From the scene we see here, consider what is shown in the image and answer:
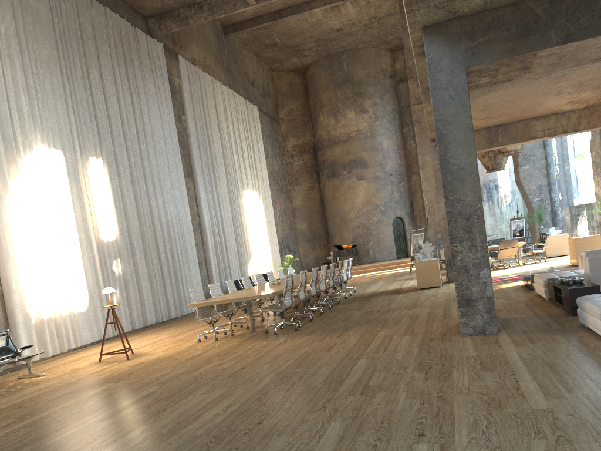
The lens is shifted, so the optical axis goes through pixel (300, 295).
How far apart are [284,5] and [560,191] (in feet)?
132

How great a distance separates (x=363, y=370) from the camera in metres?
5.58

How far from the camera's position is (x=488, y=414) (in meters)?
3.71

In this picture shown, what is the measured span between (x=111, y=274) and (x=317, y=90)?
64.5 ft

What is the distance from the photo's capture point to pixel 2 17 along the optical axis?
10376mm

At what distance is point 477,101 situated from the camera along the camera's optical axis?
10.3m

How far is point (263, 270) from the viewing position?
74.1 feet

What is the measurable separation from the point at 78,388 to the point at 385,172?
23.3 metres

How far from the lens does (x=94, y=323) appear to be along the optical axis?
39.1ft

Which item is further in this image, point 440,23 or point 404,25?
point 404,25

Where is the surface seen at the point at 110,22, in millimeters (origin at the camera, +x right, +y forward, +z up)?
(-5129, 13932, 7377)

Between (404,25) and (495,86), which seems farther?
(404,25)

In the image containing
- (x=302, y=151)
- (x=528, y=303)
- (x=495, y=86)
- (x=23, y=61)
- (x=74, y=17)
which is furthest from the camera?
(x=302, y=151)

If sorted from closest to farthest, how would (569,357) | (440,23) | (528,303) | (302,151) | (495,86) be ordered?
(569,357) → (440,23) → (528,303) → (495,86) → (302,151)

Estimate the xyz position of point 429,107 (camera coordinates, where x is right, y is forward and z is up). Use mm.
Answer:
(2556, 10233, 3730)

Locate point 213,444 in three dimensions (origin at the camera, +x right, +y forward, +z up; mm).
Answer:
(-668, 3952, -1145)

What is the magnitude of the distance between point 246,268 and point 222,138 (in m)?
5.16

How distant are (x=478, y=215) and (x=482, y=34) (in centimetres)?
213

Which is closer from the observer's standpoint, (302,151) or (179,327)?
(179,327)

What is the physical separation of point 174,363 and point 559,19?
6731 millimetres

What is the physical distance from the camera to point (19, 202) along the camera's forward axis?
33.4 feet

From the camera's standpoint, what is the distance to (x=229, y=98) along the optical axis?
70.6 ft

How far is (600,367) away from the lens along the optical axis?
14.5 feet
